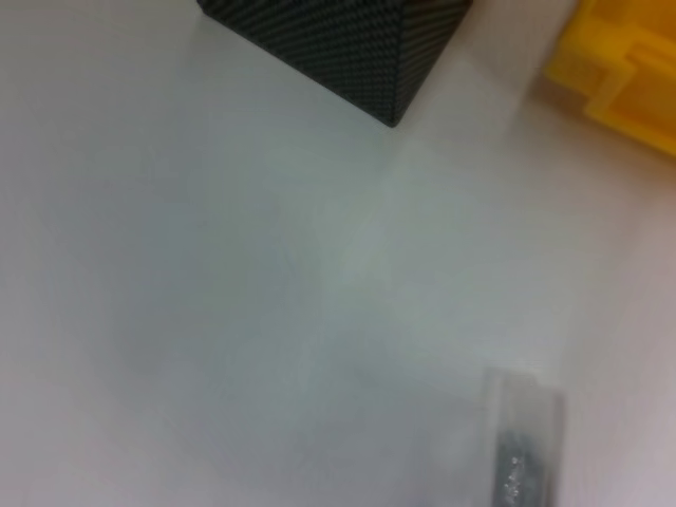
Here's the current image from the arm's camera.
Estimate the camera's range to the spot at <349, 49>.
15.4 cm.

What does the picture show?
A pale, mostly empty surface with a dark ribbed object at the top, a yellow plastic item at the top right and a blurry clear item at the bottom.

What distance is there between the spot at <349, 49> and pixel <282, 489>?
12.8 cm.

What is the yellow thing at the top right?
It looks like part of a plastic bin.

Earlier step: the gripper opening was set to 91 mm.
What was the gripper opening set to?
It was set to 91 mm.

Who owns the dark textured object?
Can't tell from the photo.

